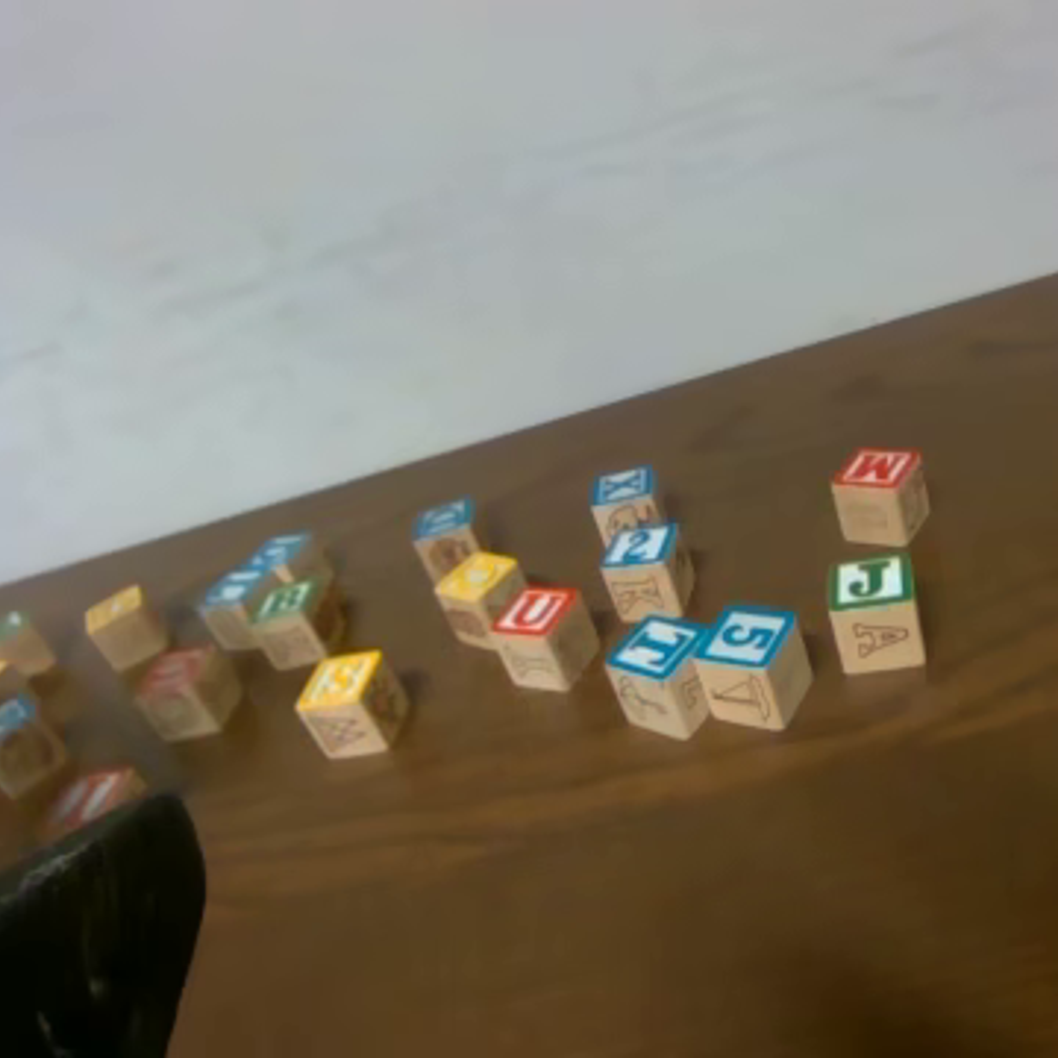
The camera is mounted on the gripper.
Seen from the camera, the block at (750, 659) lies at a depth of 327 millimeters.
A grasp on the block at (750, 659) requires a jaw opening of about 42 millimeters.
